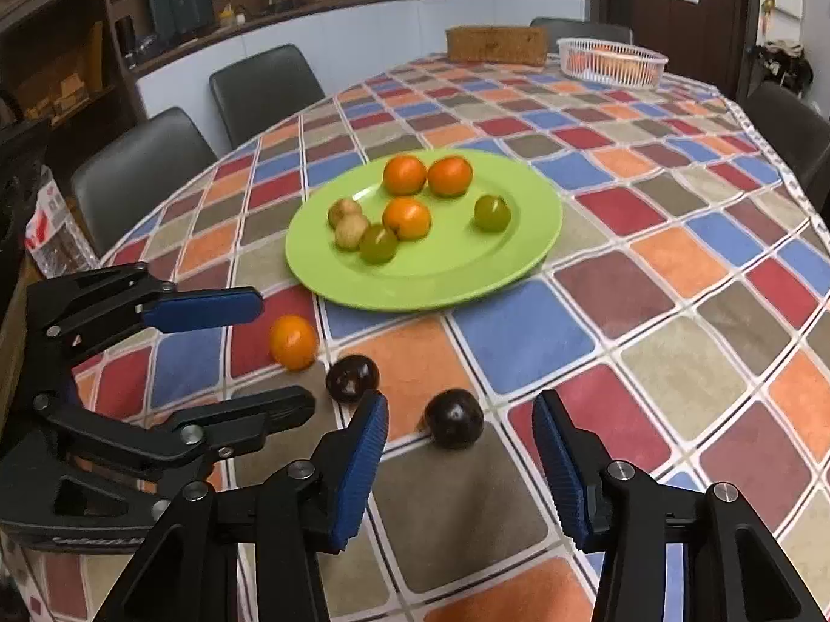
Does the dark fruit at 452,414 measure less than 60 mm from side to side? Yes.
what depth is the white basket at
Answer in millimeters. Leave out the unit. 633
